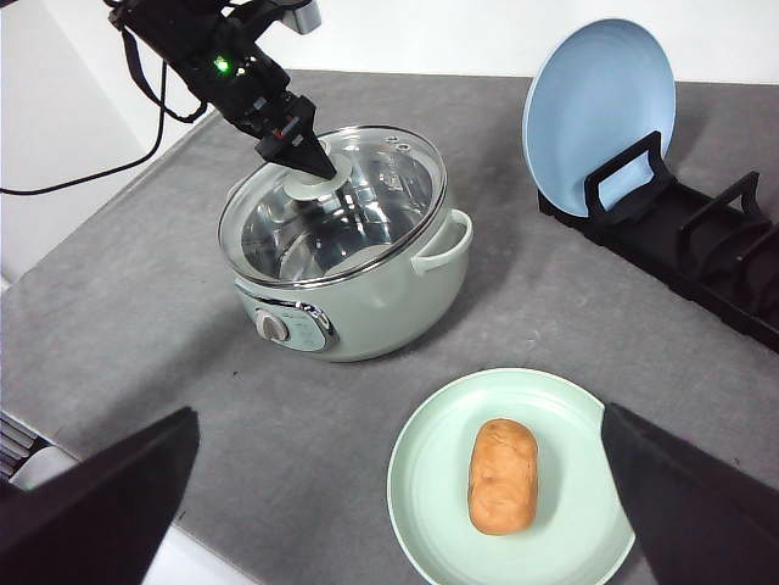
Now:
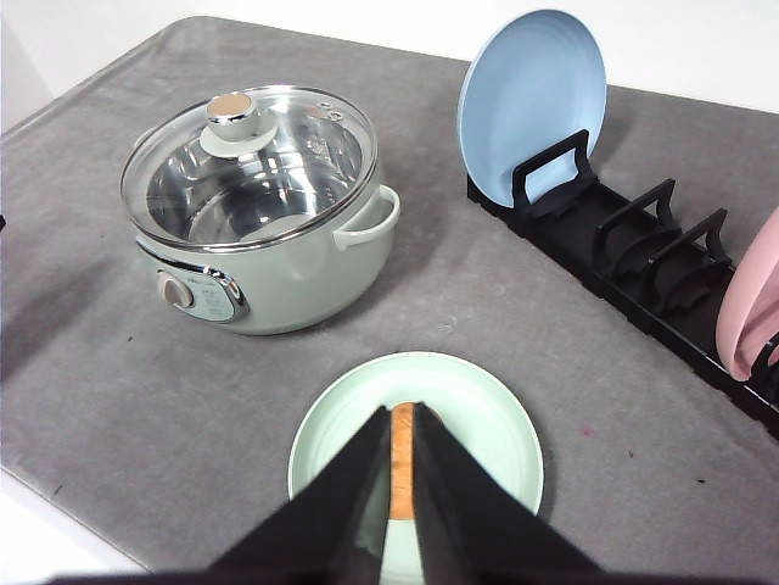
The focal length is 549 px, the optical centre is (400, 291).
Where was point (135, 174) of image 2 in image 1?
[230, 223]
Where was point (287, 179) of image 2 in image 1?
[364, 213]
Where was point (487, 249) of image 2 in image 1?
[565, 260]
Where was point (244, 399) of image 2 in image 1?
[340, 423]
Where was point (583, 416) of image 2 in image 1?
[682, 423]
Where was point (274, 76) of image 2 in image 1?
[344, 117]
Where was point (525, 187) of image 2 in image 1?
[598, 195]
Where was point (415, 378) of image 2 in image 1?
[503, 394]
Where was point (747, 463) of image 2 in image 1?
out of view
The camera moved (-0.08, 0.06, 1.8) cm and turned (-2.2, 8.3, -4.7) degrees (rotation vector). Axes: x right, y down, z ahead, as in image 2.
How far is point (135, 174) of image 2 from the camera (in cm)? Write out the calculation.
Same point in image 1: (230, 223)
Lens distortion: small
Without the rotation = (230, 223) rotated by (2.2, -8.3, 4.7) degrees = (144, 179)
Shift in x = 144 - 135 = 9 px, too small to triangulate
Depth ≈ 53.4 cm
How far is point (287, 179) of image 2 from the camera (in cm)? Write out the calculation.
Same point in image 1: (364, 213)
Lens distortion: small
Without the rotation = (364, 213) rotated by (2.2, -8.3, 4.7) degrees = (290, 184)
Shift in y = 184 - 179 = 5 px, too small to triangulate
Depth ≈ 62.7 cm
